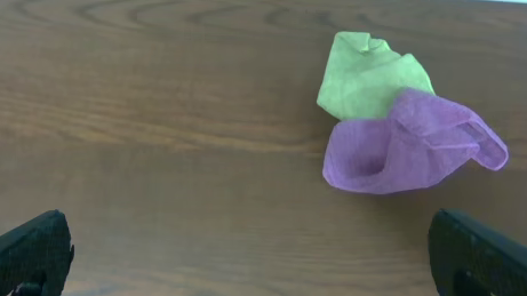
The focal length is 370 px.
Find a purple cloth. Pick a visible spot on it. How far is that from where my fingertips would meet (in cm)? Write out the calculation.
Where the fingertips would meet: at (242, 237), depth ≈ 9.5 cm
Purple cloth: at (392, 154), depth ≈ 48.0 cm
Forward = object depth − fingertip depth = 48.0 − 9.5 = 38.5 cm
Right of the fingertips ≈ 19.3 cm
Down from the fingertips ≈ 3.5 cm
Straight-line distance = √(forward² + right² + down²) = √(38.5² + 19.3² + 3.5²) = 43.2 cm
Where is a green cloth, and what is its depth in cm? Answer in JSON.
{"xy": [369, 72], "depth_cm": 55.8}
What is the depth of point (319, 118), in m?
0.55
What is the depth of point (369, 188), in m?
0.47
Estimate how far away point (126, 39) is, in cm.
61.6
